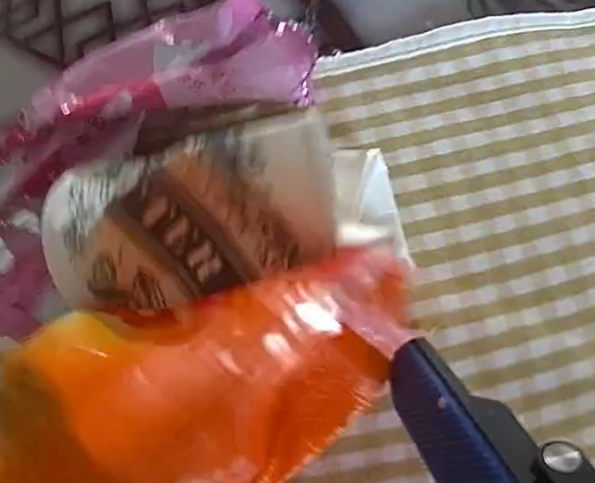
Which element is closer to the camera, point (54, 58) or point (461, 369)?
point (461, 369)

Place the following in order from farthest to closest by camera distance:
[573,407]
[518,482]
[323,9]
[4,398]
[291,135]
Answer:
[323,9]
[573,407]
[291,135]
[4,398]
[518,482]

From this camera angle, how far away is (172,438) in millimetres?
95

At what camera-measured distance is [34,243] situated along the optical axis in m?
0.152

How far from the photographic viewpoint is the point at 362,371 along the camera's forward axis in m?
0.110

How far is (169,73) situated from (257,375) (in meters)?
0.090

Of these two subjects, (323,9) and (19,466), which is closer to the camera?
(19,466)

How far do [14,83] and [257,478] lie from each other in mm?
202

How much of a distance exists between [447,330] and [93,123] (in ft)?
0.393

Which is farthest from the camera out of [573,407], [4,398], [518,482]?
[573,407]

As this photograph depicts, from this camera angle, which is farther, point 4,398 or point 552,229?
point 552,229

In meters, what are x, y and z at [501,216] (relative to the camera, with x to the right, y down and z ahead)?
(0.065, -0.007, 0.165)

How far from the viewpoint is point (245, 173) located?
0.379 feet

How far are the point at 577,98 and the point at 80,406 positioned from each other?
18.2cm

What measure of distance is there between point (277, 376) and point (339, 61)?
129mm

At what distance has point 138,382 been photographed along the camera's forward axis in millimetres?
94

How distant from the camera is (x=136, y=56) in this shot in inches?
6.01

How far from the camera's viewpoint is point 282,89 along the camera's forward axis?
14.3 centimetres

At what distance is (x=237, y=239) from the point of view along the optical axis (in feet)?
0.376

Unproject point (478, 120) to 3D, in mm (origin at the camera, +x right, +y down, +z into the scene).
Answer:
(63, -39, 177)

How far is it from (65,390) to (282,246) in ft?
0.172

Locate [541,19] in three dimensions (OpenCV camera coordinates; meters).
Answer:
(0.100, -0.082, 0.187)

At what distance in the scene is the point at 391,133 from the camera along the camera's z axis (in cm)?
18.0
